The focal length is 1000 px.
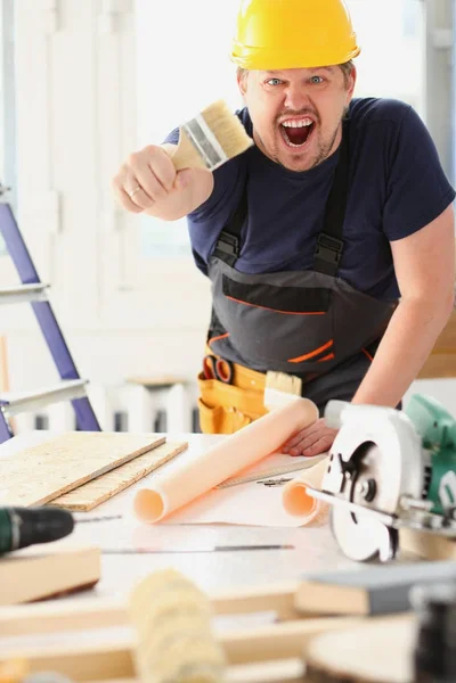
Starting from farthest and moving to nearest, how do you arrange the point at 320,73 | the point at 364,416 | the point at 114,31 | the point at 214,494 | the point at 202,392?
the point at 114,31 → the point at 202,392 → the point at 320,73 → the point at 214,494 → the point at 364,416

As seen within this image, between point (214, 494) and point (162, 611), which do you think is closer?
point (162, 611)

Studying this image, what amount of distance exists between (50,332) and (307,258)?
758mm

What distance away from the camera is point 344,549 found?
1.12m

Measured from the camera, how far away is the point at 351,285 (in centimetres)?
208

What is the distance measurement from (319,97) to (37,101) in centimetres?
169

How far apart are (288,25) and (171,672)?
4.78 feet

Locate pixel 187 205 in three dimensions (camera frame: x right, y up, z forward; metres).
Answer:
(-0.08, 0.26, 1.92)

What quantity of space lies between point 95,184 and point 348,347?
4.91 feet

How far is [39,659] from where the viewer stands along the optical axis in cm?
65

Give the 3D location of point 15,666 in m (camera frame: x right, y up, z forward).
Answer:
(-0.13, -0.20, 0.63)

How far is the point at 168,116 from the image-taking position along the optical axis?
11.1 feet

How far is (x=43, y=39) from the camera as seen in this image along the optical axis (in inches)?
130

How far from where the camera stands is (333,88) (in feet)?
6.22

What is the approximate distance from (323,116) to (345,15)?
193 millimetres

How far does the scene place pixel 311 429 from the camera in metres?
1.71

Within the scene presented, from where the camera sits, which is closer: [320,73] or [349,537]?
[349,537]

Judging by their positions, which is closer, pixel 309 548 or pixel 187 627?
pixel 187 627

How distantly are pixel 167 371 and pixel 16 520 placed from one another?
8.18ft

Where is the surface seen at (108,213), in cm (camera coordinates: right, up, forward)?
(-40, 43, 338)

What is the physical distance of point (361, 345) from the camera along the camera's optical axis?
218cm

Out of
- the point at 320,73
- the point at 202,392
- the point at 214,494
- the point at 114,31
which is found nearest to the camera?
the point at 214,494

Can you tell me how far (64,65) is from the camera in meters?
3.31
